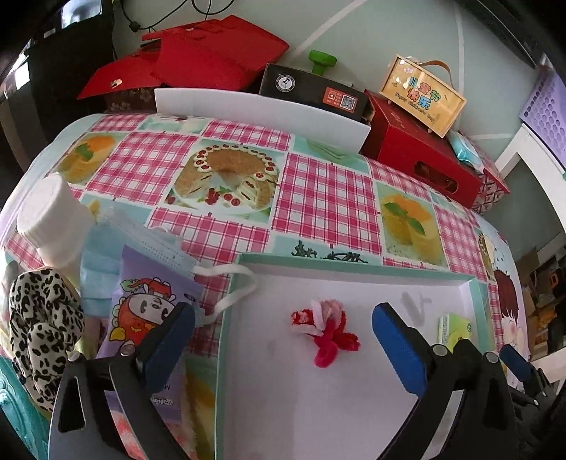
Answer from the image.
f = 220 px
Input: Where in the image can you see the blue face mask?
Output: (117, 248)
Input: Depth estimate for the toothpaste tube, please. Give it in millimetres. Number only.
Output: not found
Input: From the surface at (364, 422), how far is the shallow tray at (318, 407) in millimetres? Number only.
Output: 47
